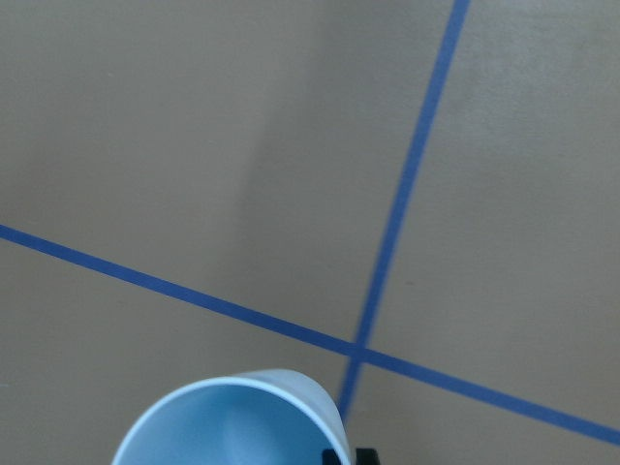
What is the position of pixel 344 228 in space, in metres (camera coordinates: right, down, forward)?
(0.025, -0.002, 0.328)

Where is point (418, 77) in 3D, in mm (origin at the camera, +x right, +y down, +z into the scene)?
(78, -110, 320)

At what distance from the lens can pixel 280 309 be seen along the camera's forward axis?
33.5cm

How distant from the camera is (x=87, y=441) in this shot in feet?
1.174

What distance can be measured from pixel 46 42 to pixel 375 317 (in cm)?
34.6

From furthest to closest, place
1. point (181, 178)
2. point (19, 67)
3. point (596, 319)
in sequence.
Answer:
1. point (19, 67)
2. point (181, 178)
3. point (596, 319)

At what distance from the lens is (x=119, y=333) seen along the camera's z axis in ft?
1.163

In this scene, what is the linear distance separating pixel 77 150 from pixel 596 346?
16.23 inches

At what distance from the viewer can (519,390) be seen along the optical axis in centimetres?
30.7

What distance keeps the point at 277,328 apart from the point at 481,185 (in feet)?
0.592

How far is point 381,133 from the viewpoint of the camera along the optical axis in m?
0.324

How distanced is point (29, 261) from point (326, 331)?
0.251m

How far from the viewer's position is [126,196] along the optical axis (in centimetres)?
35.4

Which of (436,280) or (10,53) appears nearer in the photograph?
(436,280)

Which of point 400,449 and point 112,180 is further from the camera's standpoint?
point 112,180

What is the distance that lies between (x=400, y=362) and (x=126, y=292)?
0.715ft

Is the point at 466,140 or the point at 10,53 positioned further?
the point at 10,53

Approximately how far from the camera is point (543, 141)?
307 millimetres

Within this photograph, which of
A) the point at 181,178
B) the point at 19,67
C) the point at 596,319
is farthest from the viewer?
the point at 19,67

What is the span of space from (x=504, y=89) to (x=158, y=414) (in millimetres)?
292

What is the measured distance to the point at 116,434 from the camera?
35.4 centimetres

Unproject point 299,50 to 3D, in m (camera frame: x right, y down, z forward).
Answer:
(-0.008, -0.134, 0.333)

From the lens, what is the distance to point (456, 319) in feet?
1.034
